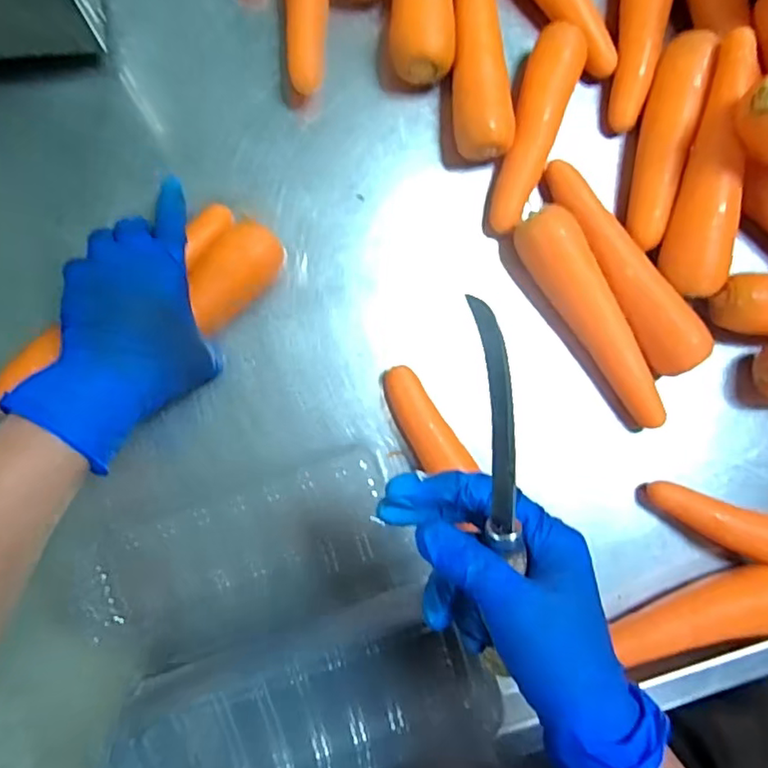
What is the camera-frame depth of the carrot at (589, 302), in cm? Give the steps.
Edges: (534, 212), (654, 428)
Physical size across the line of sight ~ 18.8 cm
Size in pixels = sqrt((654 - 534)**2 + (428 - 212)**2) = 247 px
Focal length ~ 600 px
Distance = focal length * physical size / size in pixels = 600 * 18.8 / 247 = 45.7 cm
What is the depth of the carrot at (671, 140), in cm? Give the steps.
Edges: (698, 29), (634, 241)
Physical size across the line of sight ~ 17.0 cm
Size in pixels = sqrt((698 - 634)**2 + (241 - 29)**2) = 221 px
Distance = focal length * physical size / size in pixels = 600 * 17.0 / 221 = 46.2 cm
